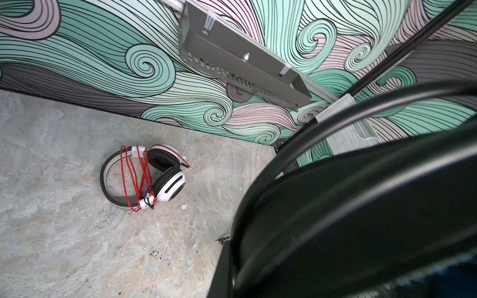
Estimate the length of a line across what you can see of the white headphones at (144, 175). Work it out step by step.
Actual size: about 16.8 cm
Edges: (140, 146), (149, 206)
Size in pixels = sqrt((149 - 140)^2 + (206 - 146)^2) = 61 px
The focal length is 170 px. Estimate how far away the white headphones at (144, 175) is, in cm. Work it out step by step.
Distance from the camera = focal length * actual size / size in pixels = 170 * 16.8 / 61 = 46.8 cm
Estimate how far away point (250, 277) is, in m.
0.062
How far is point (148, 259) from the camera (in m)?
0.423
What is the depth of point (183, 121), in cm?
70.1
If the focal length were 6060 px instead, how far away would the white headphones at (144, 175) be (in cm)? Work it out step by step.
Distance from the camera = focal length * actual size / size in pixels = 6060 * 16.8 / 61 = 1669.0 cm
